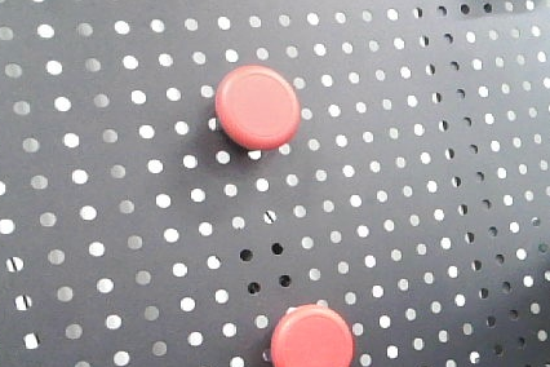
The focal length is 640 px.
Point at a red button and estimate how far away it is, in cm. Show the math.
Pixel: (256, 101)
Endpoints: (216, 107), (300, 107)
Apparent size = 300 - 216 = 84 px
True size: about 3.8 cm
Distance = focal length * true size / apparent size = 640 * 3.8 / 84 = 29.0 cm
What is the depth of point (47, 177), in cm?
27.1
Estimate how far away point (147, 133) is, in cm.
29.0
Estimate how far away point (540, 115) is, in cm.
38.4
